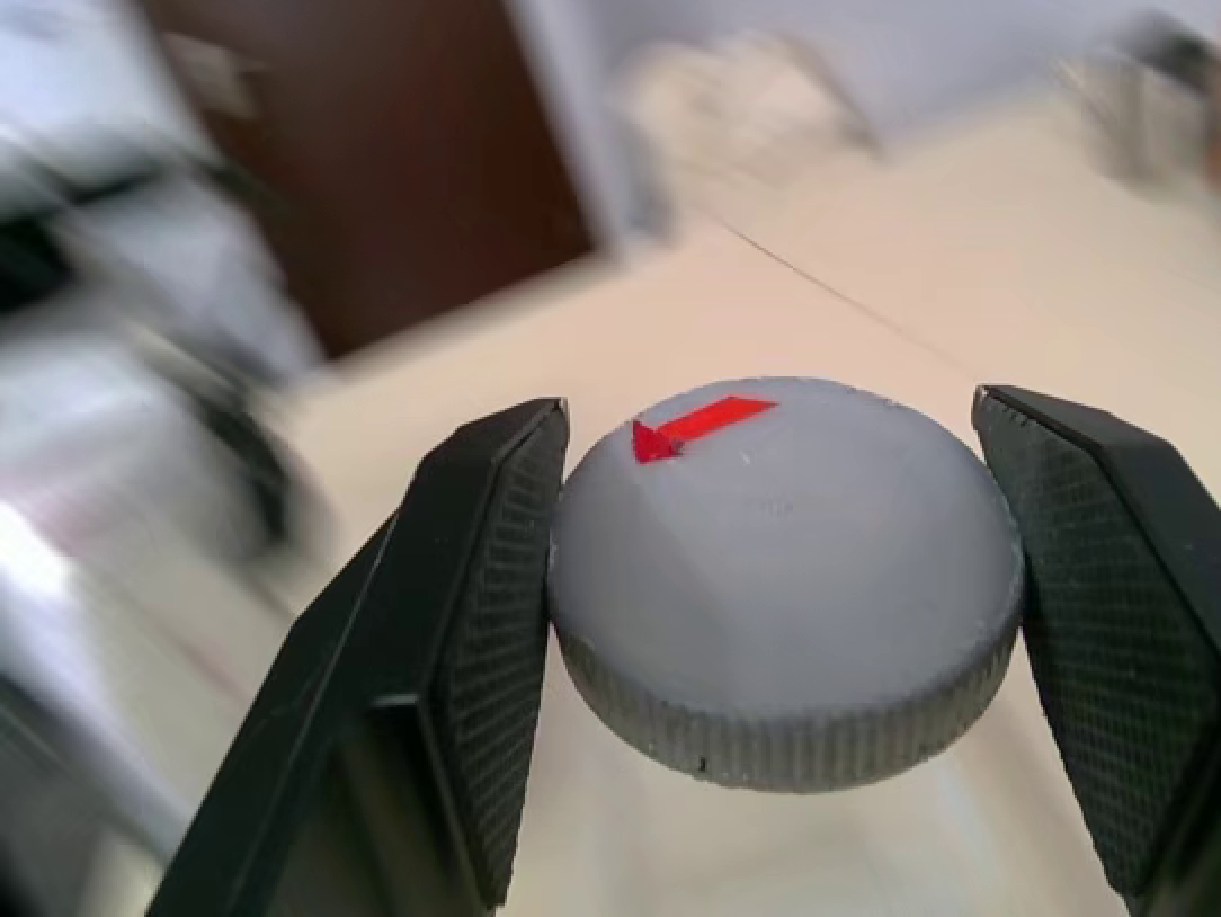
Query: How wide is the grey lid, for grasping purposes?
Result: 0.043m.
